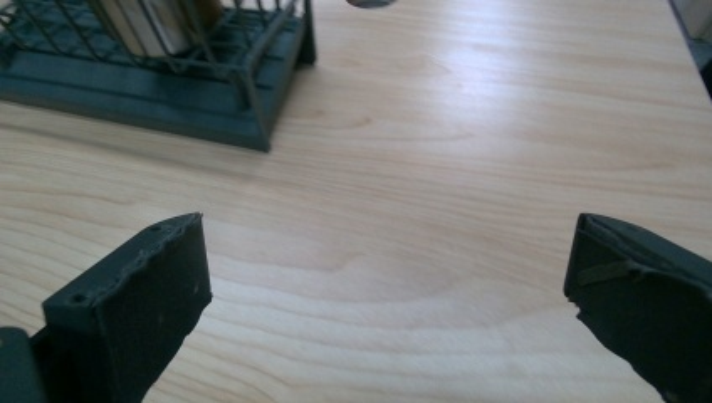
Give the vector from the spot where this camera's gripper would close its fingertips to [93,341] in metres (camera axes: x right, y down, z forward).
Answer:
(-0.049, 0.015, -0.057)

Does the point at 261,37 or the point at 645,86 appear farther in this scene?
the point at 645,86

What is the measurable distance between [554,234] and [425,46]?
0.18m

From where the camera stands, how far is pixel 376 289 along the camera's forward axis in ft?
0.57

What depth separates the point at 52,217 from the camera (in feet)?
0.68

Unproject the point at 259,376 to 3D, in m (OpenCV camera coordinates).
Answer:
(-0.041, 0.075, 0.155)

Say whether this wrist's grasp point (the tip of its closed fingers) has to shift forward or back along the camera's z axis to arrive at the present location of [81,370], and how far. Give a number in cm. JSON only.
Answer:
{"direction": "back", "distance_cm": 5.6}

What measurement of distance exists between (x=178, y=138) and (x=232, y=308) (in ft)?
0.42

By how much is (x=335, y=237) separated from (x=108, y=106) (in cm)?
17.9

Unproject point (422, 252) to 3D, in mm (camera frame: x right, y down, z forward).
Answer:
(34, 26, 185)

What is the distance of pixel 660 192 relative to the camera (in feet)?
0.65

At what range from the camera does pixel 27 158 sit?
0.772 feet

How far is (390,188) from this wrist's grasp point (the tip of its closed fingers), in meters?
0.10

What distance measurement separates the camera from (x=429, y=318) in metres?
0.17

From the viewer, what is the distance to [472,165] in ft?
0.71

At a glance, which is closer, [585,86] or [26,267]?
[26,267]

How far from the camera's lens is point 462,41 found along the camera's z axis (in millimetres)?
287

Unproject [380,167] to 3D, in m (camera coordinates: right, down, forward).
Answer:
(0.015, -0.020, 0.218)

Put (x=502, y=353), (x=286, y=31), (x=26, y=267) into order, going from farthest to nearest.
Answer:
1. (x=286, y=31)
2. (x=26, y=267)
3. (x=502, y=353)

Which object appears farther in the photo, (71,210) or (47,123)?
(47,123)

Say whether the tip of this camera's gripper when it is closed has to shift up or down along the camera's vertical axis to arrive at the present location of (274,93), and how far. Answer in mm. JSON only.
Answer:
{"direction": "up", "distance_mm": 73}

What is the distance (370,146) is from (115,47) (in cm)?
19.6

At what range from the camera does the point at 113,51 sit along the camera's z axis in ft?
0.84

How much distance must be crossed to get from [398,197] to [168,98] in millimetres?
162

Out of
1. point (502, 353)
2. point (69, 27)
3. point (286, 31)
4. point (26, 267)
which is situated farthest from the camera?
point (69, 27)

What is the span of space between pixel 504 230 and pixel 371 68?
157 millimetres

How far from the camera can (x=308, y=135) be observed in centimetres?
23.6
